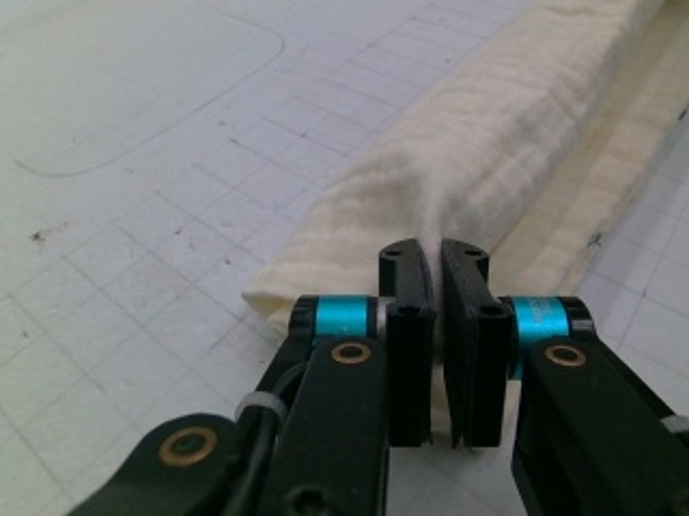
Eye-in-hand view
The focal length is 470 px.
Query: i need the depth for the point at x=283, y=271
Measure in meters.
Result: Approximately 0.126 m.
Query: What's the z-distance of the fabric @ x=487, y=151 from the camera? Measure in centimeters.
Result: It's about 11.7 cm away.
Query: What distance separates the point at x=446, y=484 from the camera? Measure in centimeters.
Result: It's about 11.0 cm away.
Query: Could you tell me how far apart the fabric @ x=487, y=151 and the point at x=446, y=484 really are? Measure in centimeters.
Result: About 8.3 cm apart.
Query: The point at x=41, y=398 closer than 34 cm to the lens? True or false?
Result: true
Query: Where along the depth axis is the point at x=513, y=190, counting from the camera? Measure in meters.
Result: Its depth is about 0.128 m.
